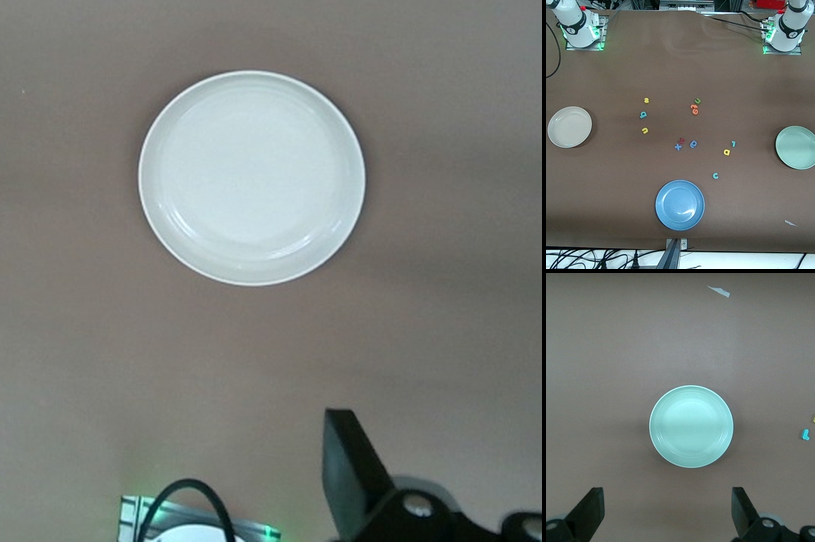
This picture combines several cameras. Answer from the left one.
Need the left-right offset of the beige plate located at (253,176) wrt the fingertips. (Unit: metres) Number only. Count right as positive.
0.064

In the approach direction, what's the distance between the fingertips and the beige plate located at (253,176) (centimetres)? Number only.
36.6

